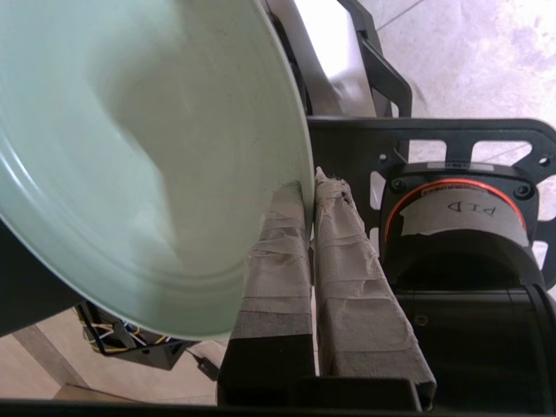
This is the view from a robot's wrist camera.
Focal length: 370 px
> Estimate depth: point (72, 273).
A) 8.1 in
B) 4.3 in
A) 8.1 in
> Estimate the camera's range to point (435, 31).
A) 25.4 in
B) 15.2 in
A) 25.4 in
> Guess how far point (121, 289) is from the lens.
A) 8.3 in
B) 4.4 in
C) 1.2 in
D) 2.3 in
A) 8.3 in
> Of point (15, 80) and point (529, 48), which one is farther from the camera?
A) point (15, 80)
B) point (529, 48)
B) point (529, 48)
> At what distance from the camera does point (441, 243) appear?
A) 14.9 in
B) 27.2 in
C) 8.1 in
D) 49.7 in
C) 8.1 in
